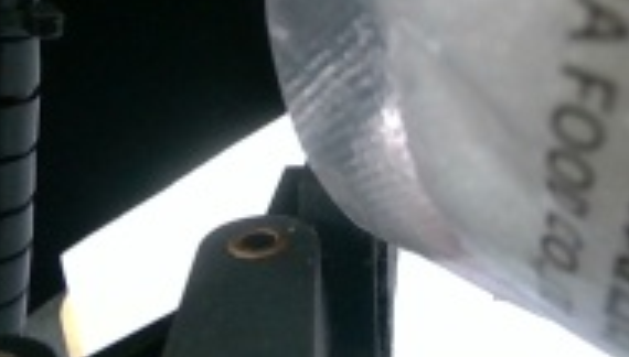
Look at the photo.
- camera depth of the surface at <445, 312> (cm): 28.2
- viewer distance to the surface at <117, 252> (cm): 39.1
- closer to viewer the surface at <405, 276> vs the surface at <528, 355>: surface at <528, 355>
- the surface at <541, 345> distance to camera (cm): 25.4
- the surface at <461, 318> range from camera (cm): 27.7
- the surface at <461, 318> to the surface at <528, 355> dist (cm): 3.1
